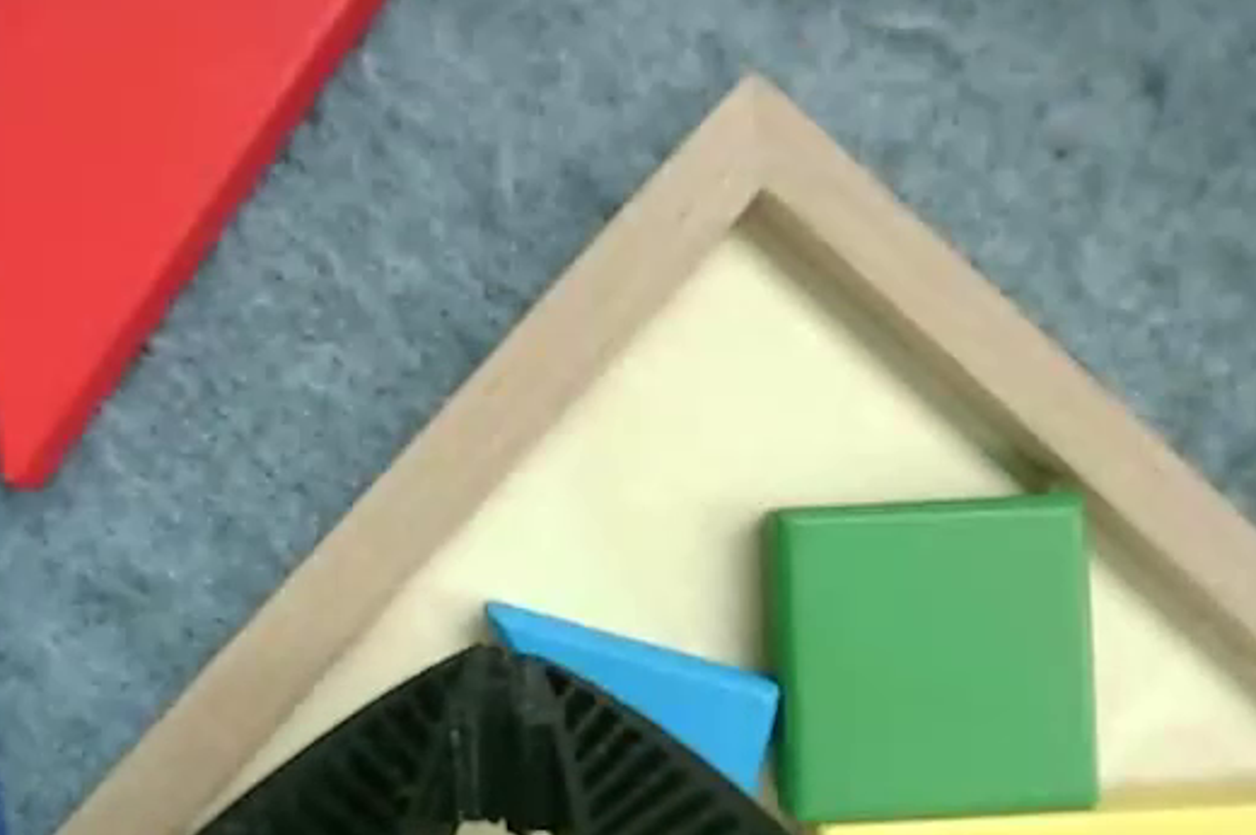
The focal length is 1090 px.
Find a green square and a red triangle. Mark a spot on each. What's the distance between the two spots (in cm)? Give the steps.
Green square: pixel (923, 623), depth ≈ 12.2 cm
Red triangle: pixel (129, 44), depth ≈ 12.2 cm
Offset in the image plane ≈ 11.0 cm
Depth offset = 12.2 - 12.2 = 0.0 cm
Straight-line distance = sqrt(offset in the image plane^2 + depth offset^2) = sqrt(11.0^2 + 0.0^2) = 11.0 cm
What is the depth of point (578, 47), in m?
0.133
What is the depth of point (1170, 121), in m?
0.134
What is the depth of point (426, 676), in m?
0.111
